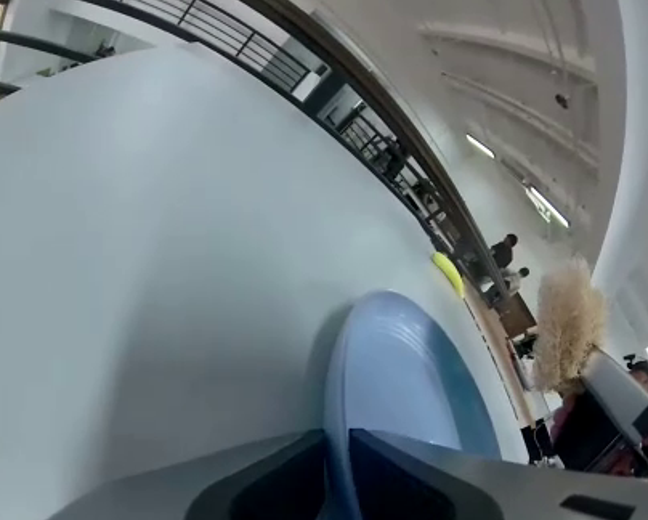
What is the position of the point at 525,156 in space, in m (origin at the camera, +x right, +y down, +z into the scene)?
(4.286, -2.474, 4.357)

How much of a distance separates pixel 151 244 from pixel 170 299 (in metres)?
0.034

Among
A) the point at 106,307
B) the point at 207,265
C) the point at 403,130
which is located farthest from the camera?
the point at 403,130

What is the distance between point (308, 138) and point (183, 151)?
1.314 ft

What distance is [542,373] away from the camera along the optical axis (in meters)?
0.120

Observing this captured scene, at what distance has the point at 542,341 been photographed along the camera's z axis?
0.130m

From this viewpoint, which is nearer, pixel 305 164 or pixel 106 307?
pixel 106 307

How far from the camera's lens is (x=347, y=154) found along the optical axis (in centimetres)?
79.0

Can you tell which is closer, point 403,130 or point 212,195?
point 212,195

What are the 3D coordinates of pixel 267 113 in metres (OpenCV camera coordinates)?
(-0.109, -0.287, 0.449)

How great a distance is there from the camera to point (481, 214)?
17.638ft

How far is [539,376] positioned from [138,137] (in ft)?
1.122

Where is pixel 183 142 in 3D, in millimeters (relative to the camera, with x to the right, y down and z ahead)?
(-123, -109, 198)

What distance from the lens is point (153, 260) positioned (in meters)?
0.112

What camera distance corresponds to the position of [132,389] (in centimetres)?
6.9

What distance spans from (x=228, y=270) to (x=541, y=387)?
225 mm

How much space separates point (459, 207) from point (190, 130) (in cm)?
131.3

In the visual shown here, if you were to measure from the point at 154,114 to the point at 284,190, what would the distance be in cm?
15.2

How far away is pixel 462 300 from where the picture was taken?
2.508ft

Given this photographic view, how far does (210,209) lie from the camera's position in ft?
0.551

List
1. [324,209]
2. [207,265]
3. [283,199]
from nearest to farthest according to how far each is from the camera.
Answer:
[207,265]
[283,199]
[324,209]

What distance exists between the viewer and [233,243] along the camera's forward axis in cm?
16.3
